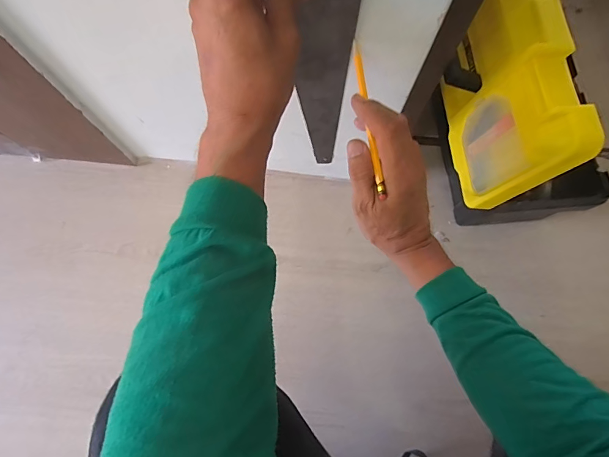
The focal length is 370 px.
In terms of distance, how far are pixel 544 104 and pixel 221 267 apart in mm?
380

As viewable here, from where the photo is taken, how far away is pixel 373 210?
36.8 cm

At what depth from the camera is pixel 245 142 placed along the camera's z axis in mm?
256

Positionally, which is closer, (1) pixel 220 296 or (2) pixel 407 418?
(1) pixel 220 296

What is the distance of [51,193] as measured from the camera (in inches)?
27.68

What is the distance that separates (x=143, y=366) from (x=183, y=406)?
3.2 centimetres

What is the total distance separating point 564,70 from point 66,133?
0.703 m

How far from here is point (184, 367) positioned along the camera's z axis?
0.195 metres

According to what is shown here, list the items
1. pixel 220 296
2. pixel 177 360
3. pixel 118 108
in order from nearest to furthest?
pixel 177 360 < pixel 220 296 < pixel 118 108

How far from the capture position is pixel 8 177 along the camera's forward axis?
698 mm

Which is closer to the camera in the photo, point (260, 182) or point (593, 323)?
point (260, 182)

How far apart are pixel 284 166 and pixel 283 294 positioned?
0.242 m

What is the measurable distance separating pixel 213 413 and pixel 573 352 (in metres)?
0.688

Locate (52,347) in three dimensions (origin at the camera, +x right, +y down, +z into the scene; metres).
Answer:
(-0.450, 0.214, 0.664)

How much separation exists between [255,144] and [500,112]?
0.332 m

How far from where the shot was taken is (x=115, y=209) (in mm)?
699

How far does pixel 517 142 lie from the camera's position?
0.424 meters

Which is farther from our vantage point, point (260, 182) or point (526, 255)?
point (526, 255)

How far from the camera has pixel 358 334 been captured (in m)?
0.665

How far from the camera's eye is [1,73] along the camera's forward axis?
44.8 cm

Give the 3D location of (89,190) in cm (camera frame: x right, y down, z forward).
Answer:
(-40.7, -7.1, 70.2)

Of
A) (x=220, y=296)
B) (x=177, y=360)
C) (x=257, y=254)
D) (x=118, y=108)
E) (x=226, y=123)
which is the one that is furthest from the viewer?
(x=118, y=108)

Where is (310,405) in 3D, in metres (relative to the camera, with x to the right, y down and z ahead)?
(0.011, 0.296, 0.621)
